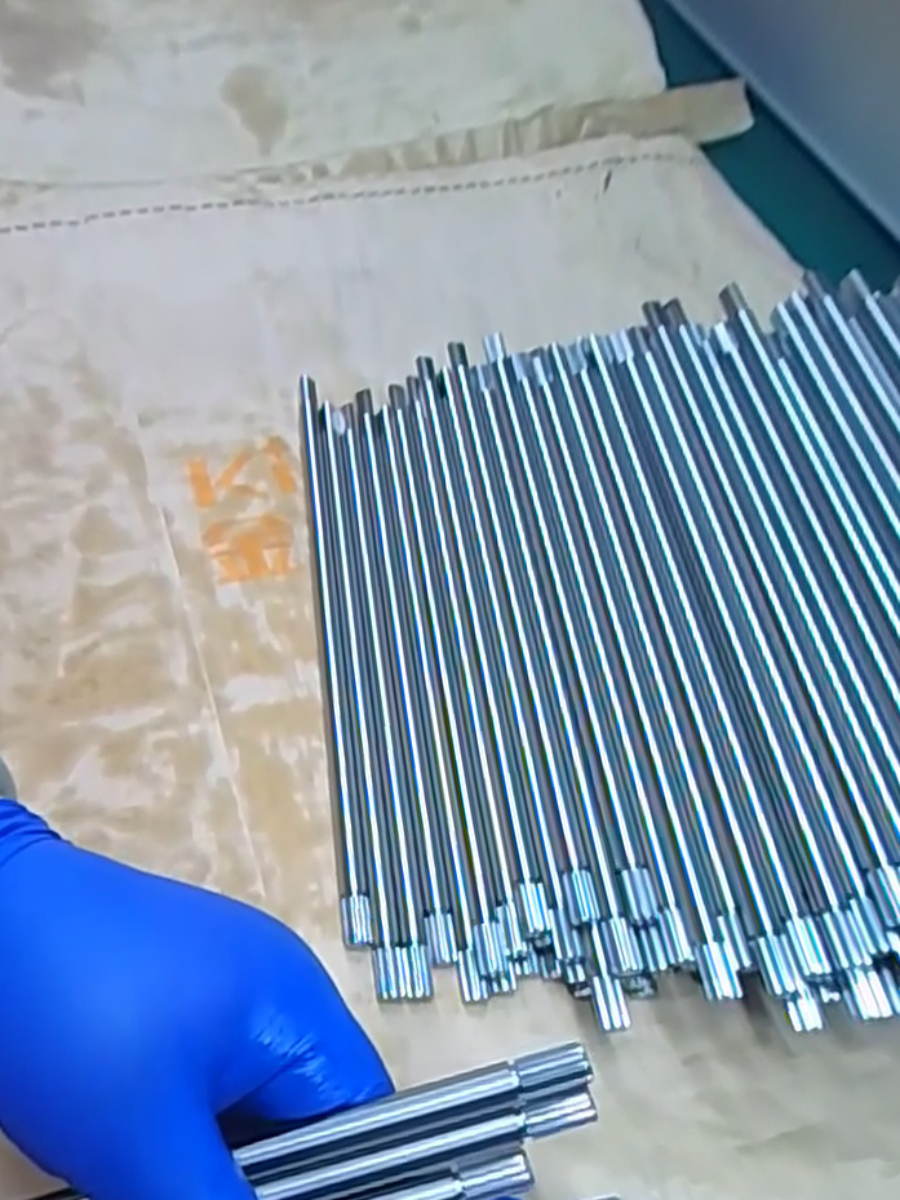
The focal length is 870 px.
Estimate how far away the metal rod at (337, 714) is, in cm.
31.3
